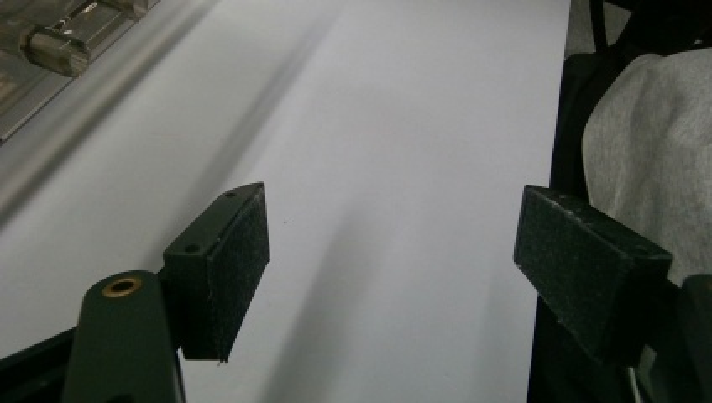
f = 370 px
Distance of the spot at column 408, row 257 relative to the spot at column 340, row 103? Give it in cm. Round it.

9

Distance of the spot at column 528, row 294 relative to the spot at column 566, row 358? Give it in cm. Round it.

3

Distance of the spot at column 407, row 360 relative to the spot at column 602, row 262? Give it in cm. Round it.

10

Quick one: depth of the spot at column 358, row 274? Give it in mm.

162

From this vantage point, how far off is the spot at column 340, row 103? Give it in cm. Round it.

20

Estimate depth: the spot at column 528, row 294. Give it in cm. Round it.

17

